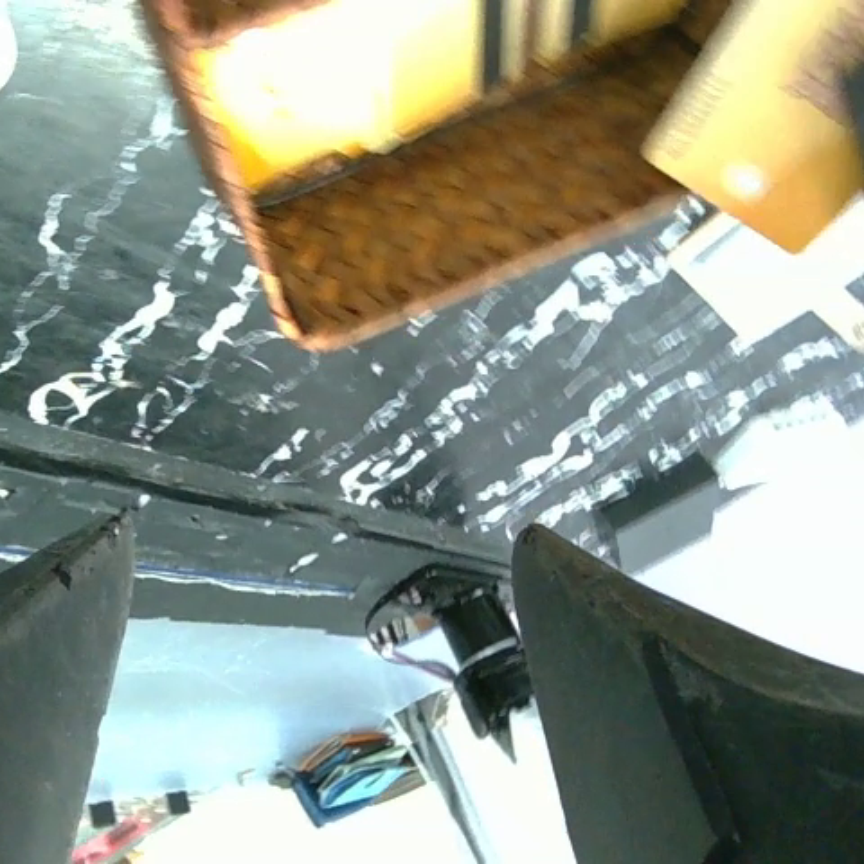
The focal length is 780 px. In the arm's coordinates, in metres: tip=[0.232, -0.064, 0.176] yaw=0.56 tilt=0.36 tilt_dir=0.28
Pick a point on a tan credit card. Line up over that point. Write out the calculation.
Tan credit card: pixel (751, 139)
Going straight down, the gripper lands at: (139, 74)
Gap right in the image ~ 0.151 m
Gap up in the image ~ 0.005 m (measured parallel to the ground, though from here the point appears below the landing spot)
Image right, in the arm's axes = (cos(yaw), sin(yaw)) = (cos(0.56), sin(0.56)) = (0.847, 0.531)
Image up, in the arm's axes = (-sin(yaw), cos(yaw)) = (-0.531, 0.847)
Move = gap right * image right + gap up * image up = 0.151 * (0.847, 0.531) + 0.005 * (-0.531, 0.847) = (0.125, 0.084) m
Target = tip + move = (0.232, -0.064) + (0.125, 0.084) = (0.357, 0.020) m
Distance to move = sqrt(0.125**2 + 0.084**2) = 0.151 m
Lined up to begin with (within 0.02 m)? 0.151 >= 0.02, so no
